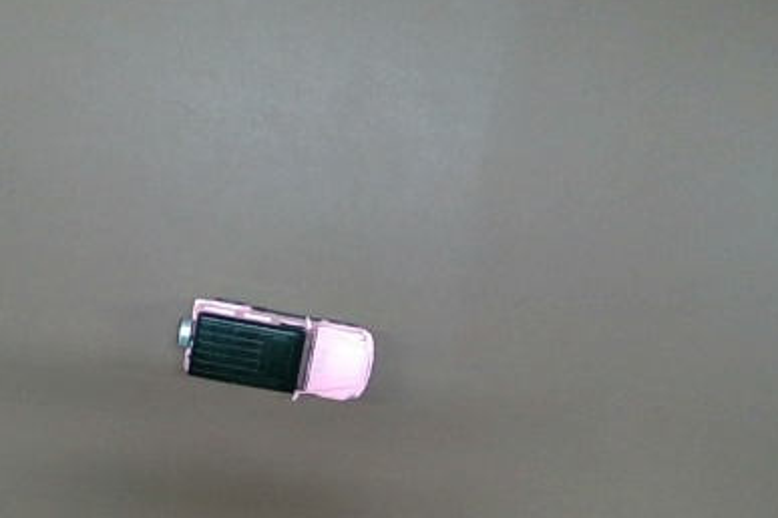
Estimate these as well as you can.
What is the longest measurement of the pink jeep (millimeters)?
about 129 millimetres
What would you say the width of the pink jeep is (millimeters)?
about 50 millimetres
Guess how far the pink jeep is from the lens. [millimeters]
about 499 millimetres
